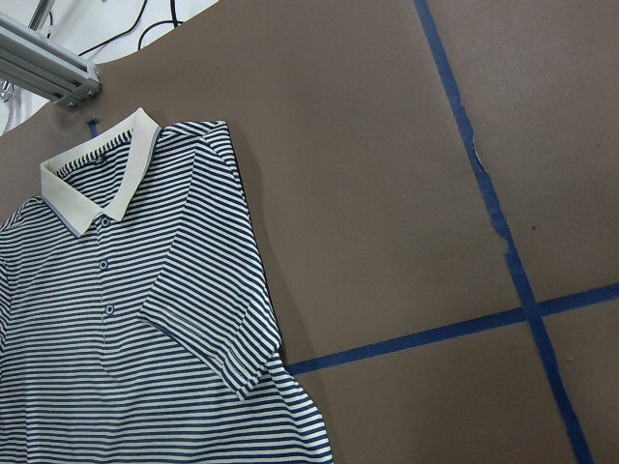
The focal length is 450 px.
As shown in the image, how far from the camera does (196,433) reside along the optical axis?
0.423 metres

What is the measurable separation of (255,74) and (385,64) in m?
0.138

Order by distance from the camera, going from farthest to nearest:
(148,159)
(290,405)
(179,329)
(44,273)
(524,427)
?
(44,273) > (148,159) > (179,329) > (290,405) > (524,427)

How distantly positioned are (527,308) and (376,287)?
0.114 meters

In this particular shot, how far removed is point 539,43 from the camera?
35.1 centimetres

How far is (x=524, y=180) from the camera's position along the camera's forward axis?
1.116ft

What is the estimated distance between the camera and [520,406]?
0.318 meters

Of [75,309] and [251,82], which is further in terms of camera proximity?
[75,309]

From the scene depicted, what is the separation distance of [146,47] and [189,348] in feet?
1.168

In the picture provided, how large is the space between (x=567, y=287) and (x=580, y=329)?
29mm

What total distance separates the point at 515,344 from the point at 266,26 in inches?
14.99

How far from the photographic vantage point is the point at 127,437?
455 millimetres

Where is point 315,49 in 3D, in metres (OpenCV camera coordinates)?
(0.005, -0.176, 0.436)

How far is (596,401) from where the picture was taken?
300 mm

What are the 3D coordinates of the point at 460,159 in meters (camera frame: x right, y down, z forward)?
(0.122, -0.058, 0.362)

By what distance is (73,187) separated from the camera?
546mm

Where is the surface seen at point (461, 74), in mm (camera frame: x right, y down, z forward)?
(126, -130, 373)

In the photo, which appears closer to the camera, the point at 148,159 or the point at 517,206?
the point at 517,206

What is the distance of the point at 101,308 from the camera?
49.5 cm

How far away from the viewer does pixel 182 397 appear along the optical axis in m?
0.436

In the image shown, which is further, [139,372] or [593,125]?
[139,372]

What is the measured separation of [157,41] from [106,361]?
37.0cm

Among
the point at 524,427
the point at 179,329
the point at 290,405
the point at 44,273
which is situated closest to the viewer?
the point at 524,427
